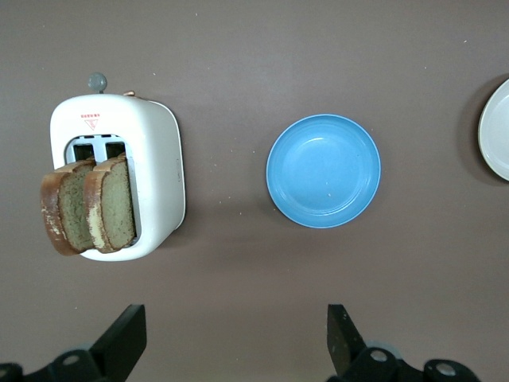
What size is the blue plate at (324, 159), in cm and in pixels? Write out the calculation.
Physical span ≈ 19.8 cm
Edges: (323, 114), (323, 228)
Apparent span = 228 − 114 = 114 px
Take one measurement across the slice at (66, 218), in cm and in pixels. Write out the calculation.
Physical span ≈ 10.6 cm
Edges: (65, 255), (68, 164)
Apparent span = √((68 − 65)² + (255 − 164)²) = 91 px
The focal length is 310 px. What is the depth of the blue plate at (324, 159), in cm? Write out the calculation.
Distance = focal length × physical span ÷ apparent span = 310 × 19.8 ÷ 114 = 53.8 cm
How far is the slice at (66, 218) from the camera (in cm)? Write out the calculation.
Distance = focal length × physical span ÷ apparent span = 310 × 10.6 ÷ 91 = 36.1 cm
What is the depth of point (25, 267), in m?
0.590
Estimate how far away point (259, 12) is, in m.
0.504
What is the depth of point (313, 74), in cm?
52.3
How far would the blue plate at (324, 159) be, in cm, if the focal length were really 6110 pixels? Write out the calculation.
Distance = focal length × physical span ÷ apparent span = 6110 × 19.8 ÷ 114 = 1061.2 cm
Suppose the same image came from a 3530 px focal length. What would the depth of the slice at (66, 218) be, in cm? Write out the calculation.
Distance = focal length × physical span ÷ apparent span = 3530 × 10.6 ÷ 91 = 411.2 cm
